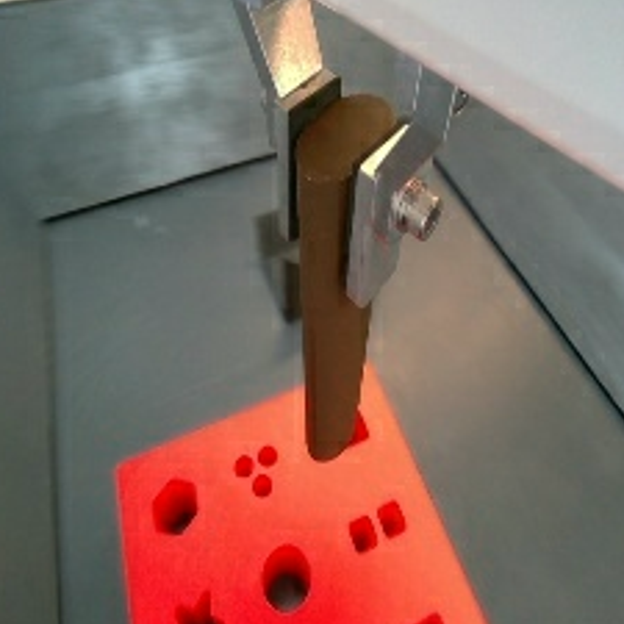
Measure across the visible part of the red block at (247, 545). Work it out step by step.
True size ≈ 23.7 cm
Opposite edges: (126, 557), (441, 526)
Apparent size = √((441 - 126)² + (557 - 526)²) = 317 px
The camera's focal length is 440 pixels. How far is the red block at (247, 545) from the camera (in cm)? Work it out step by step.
Distance = focal length × true size / apparent size = 440 × 23.7 / 317 = 32.9 cm
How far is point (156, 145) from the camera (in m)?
0.595
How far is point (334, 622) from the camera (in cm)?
30.1
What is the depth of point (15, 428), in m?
0.386
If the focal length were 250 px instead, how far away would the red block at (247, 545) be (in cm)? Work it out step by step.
Distance = focal length × true size / apparent size = 250 × 23.7 / 317 = 18.7 cm
